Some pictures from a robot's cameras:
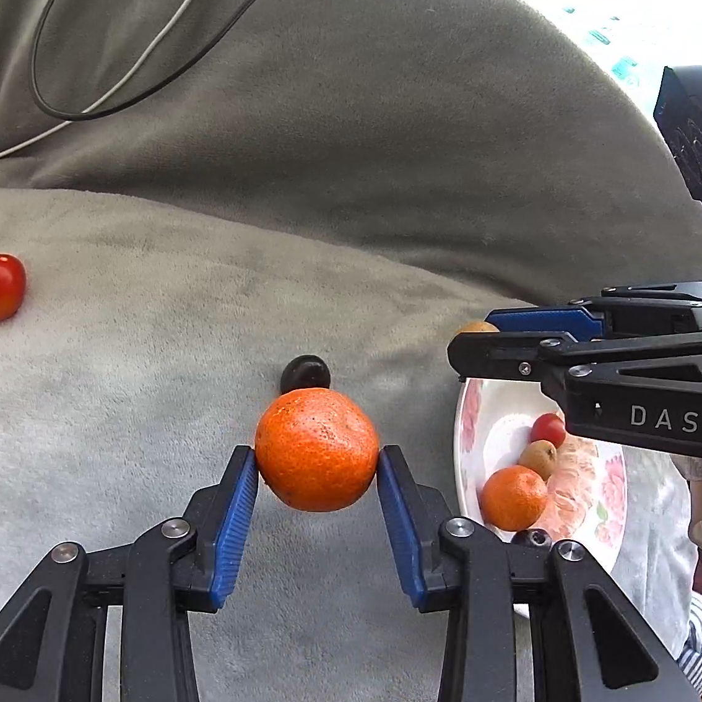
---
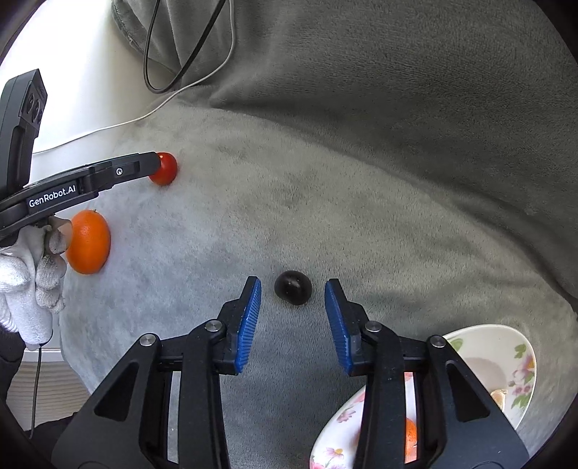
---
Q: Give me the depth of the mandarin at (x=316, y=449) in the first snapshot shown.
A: 4.1in
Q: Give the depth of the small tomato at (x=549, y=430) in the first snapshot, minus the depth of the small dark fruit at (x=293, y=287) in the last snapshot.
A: 3.2in
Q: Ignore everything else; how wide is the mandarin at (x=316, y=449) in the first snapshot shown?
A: 1.5in
